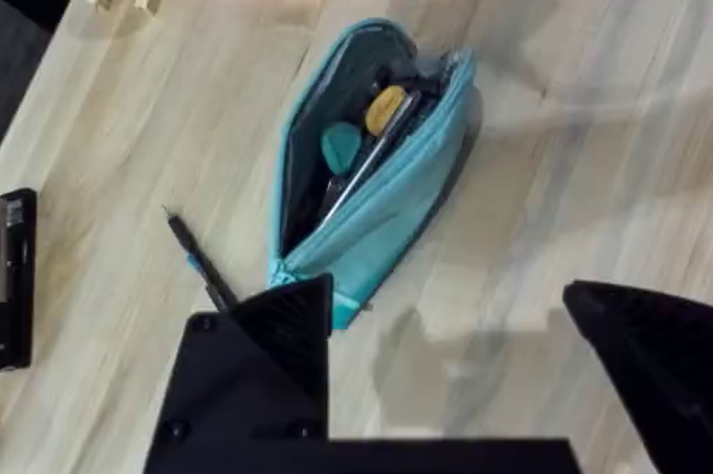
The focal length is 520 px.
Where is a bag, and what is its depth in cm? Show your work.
Pixel: (351, 247)
Edges: (282, 145), (438, 202)
Size in the image = sqrt((438 - 282)**2 + (202 - 145)**2) = 166 px
Real size ~ 11.8 cm
Depth = focal length * real size / size in the image = 520 * 11.8 / 166 = 37.0 cm
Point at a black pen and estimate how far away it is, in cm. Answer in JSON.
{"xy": [220, 295], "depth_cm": 44.1}
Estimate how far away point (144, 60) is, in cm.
53.7
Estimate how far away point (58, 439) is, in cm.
47.2
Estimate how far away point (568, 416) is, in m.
0.347
